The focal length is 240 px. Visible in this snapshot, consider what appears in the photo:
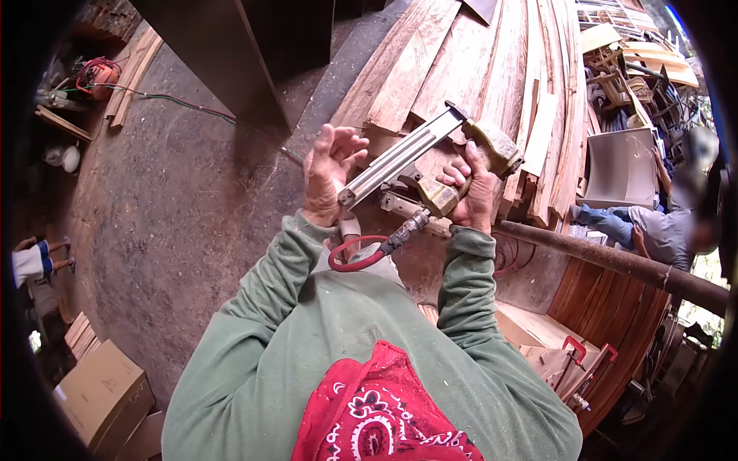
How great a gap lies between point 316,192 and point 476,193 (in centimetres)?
23.0

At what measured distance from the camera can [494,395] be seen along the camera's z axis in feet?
0.53

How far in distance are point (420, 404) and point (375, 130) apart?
0.94 m

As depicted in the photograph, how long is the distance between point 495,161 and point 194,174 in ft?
5.06

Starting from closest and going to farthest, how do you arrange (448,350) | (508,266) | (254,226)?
(448,350), (254,226), (508,266)

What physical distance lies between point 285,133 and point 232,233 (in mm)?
657

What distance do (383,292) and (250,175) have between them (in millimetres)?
1121

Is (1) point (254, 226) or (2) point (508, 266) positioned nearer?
(1) point (254, 226)

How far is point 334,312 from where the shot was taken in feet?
0.96

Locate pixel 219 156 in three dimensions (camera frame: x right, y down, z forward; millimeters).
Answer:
(-904, -402, 1118)

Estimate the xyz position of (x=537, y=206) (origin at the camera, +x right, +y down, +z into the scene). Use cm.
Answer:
(87.1, -10.2, 105.3)

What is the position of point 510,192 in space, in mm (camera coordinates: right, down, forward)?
(620, -151, 953)

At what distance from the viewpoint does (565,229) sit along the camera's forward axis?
52.02 inches

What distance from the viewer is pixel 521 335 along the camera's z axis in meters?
0.95

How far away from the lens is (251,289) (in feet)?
0.98

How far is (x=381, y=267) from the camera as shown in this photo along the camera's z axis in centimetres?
68.0

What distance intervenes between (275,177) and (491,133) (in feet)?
3.79

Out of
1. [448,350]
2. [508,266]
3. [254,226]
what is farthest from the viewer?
[508,266]

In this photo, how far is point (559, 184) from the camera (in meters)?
1.02

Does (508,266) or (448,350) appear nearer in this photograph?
(448,350)

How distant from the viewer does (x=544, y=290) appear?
1657 mm

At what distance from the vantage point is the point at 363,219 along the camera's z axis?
1.36 m
